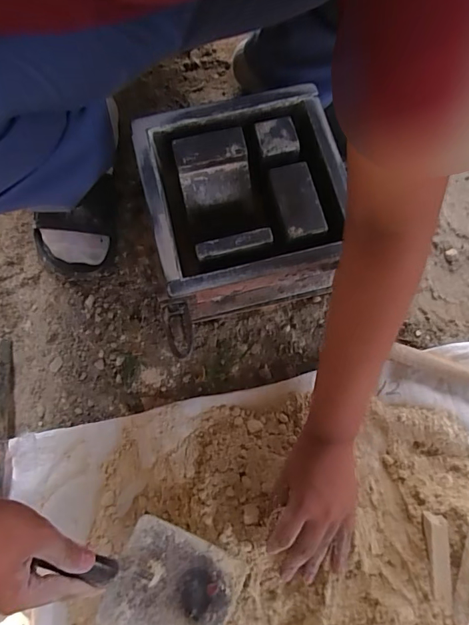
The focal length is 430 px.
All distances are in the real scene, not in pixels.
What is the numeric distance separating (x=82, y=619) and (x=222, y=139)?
1.962 ft

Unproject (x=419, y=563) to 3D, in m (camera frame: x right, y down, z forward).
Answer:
(0.208, 0.282, 0.478)

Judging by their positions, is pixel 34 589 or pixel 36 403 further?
pixel 36 403

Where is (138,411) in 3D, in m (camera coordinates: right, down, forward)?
(-0.129, 0.134, 0.575)

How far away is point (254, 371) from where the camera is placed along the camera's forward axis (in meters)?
0.582

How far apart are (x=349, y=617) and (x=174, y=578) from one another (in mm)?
202

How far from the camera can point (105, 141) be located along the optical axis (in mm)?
562

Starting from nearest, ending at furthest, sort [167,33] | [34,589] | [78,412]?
1. [34,589]
2. [167,33]
3. [78,412]

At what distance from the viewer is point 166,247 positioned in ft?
1.636

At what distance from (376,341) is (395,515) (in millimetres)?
246

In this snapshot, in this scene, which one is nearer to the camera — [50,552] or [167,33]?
[50,552]

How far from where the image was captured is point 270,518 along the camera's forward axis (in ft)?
1.622

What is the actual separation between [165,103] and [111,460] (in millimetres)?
545

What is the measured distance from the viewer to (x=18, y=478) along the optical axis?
21.62 inches

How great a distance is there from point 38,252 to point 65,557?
420 millimetres

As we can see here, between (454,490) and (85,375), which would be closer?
(454,490)

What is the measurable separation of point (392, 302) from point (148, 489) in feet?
1.224

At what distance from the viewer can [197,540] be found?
476 millimetres

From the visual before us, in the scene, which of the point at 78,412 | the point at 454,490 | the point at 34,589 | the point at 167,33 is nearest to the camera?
the point at 34,589

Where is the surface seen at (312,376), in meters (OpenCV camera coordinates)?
(0.103, 0.084, 0.561)

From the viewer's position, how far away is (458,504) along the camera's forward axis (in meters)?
0.492

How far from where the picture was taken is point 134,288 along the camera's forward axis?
0.618 meters

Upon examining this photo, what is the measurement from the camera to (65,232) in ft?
1.961
